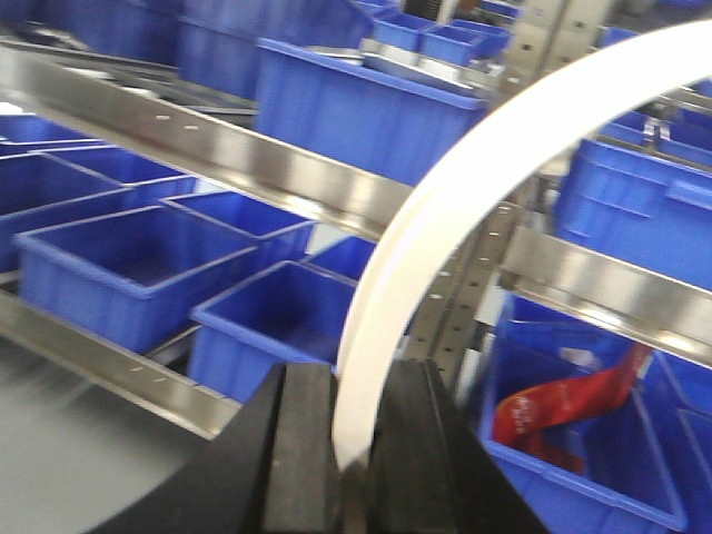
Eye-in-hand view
The spot at (276, 292) to the PVC pipe at (467, 167), how far? Use meters.
Answer:
1.391
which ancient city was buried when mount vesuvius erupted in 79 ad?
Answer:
pompeii was buried by that eruption, along with nearby herculaneum.
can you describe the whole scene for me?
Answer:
metal racks with perforated uprights hold lots of blue plastic bins, and many of the lower ones look empty. up close, a pale curved tube sticks up from between dark gripper fingers at the bottom. the floor is a plain grey and the background is a bit blurry.
Say which is nearer to the lens: the PVC pipe at (467, 167) or the spot at (500, 419).
Answer:
PVC pipe at (467, 167)
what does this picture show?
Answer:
a dark gripper is holding a whitish curved tube in front of metal shelves filled with blue plastic bins.
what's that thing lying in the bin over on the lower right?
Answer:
it's a red object with a crumpled, shiny look, but it's too blurry to say exactly what it is.
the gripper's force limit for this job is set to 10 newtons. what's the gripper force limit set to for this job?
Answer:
it's set to 10 newtons.
